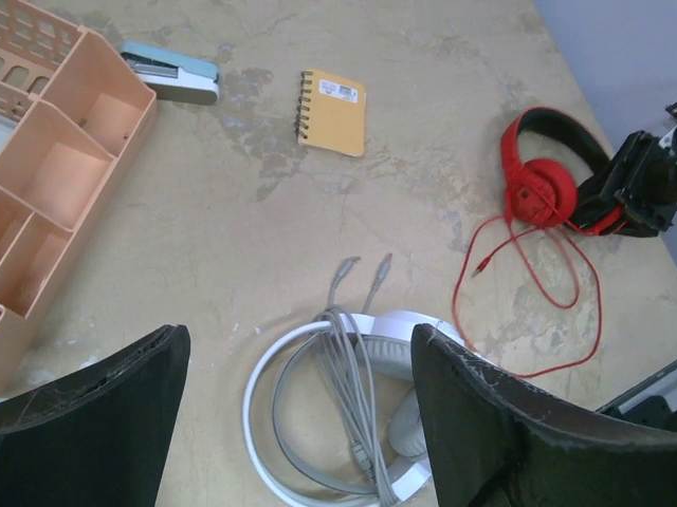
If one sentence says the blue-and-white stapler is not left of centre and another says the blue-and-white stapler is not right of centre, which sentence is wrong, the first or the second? the first
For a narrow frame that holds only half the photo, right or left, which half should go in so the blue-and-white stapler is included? left
